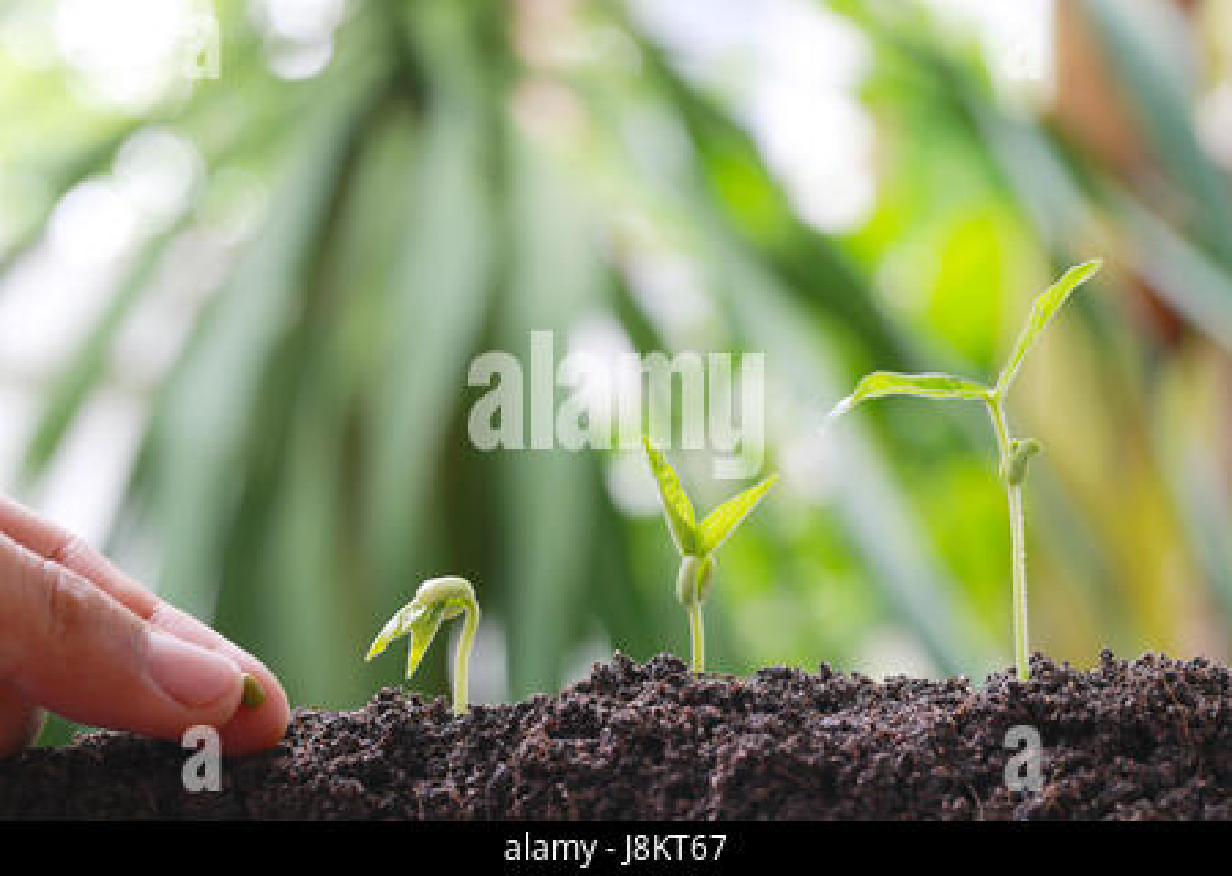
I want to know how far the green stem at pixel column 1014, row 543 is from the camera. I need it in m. 0.302 m or so.
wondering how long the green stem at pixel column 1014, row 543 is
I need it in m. I make the green stem at pixel column 1014, row 543 about 0.043 m.
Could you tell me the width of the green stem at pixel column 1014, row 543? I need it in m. Something like 0.002 m.
